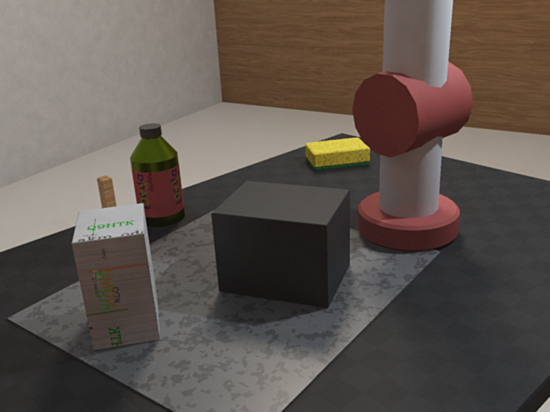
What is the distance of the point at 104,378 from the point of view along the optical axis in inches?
21.88

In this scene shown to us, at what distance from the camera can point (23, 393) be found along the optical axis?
54.3 centimetres

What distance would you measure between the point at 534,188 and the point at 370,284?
1.283ft

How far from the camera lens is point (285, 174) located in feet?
3.371

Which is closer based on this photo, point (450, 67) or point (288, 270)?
point (288, 270)

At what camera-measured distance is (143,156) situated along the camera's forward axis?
82.3cm

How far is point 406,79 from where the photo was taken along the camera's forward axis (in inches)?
26.83

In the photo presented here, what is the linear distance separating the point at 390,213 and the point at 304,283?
18.8 cm

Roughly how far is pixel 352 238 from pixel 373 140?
0.137 meters

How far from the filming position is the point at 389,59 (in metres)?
0.696

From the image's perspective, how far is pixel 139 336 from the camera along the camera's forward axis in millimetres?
597

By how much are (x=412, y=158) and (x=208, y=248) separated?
0.927 feet

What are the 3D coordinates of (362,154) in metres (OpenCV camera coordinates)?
(0.152, -0.090, 1.040)

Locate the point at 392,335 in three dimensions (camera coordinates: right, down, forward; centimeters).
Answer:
(11.7, 12.8, 59.5)

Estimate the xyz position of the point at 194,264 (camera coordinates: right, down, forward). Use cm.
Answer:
(-10.0, 7.3, 74.5)

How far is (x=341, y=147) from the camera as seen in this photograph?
104.8cm

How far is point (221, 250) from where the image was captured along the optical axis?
659 millimetres

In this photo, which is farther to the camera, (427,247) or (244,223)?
(427,247)

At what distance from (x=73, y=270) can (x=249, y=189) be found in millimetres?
247

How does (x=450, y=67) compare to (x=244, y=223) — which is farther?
(x=450, y=67)

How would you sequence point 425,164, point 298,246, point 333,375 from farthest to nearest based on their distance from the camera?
point 425,164
point 298,246
point 333,375

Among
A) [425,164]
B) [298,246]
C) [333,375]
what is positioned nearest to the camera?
[333,375]

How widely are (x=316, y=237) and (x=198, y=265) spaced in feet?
0.637
